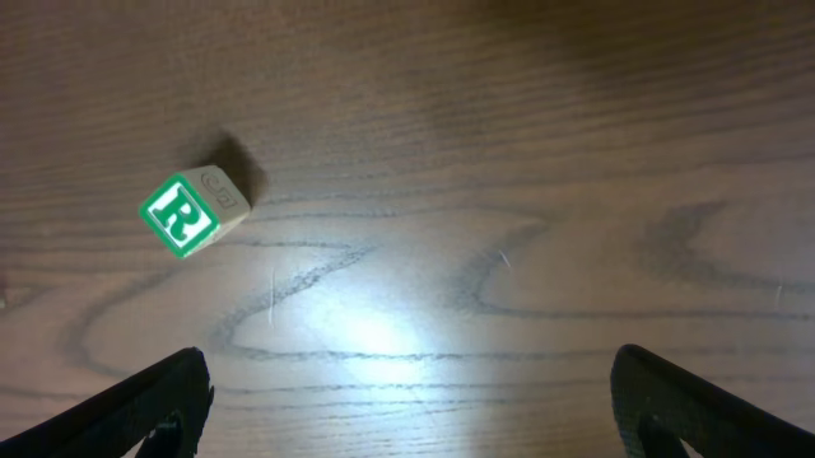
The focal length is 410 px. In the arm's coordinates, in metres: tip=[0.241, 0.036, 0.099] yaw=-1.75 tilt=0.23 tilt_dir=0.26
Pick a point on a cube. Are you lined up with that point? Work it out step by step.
Cube: at (196, 208)
Spot straight below the gripper: (427, 248)
Error right in the picture ≈ -0.100 m
Error up in the picture ≈ 0.024 m
Picture right, in the arm's axes = (cos(yaw), sin(yaw)) = (cos(-1.75), sin(-1.75)) = (-0.178, -0.984)
Picture up, in the arm's axes = (-sin(yaw), cos(yaw)) = (0.984, -0.178)
Move = error right · picture right + error up · picture up = -0.100 · (-0.178, -0.984) + 0.024 · (0.984, -0.178) = (0.041, 0.094) m
Goal = tip + move = (0.241, 0.036) + (0.041, 0.094) = (0.282, 0.130) m
Length of the move = √(0.041² + 0.094²) = 0.103 m
Lined up (within 0.02 m)? 0.103 ≥ 0.02, so no
